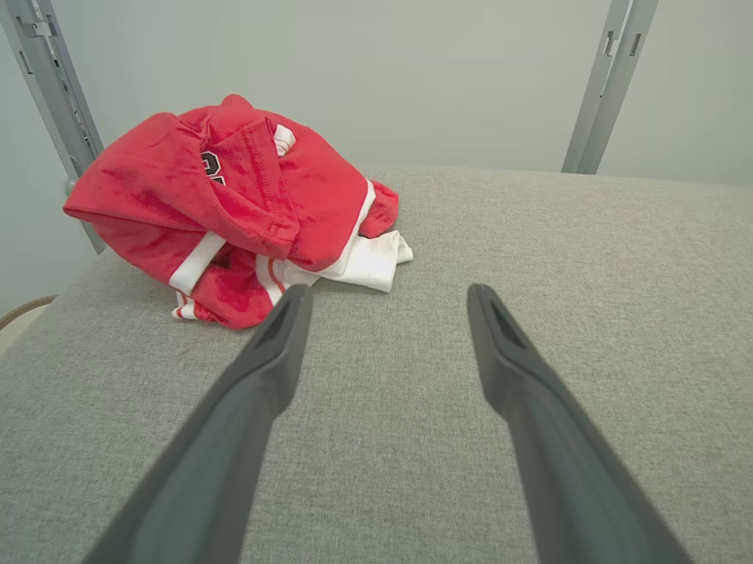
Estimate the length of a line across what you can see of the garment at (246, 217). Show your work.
True size ≈ 18.9 cm
Endpoints: (173, 313), (313, 131)
Size in the image = √((313 - 173)² + (313 - 131)²) = 230 px
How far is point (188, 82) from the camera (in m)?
0.73
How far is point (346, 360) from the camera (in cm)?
24.8
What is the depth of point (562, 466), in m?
0.06
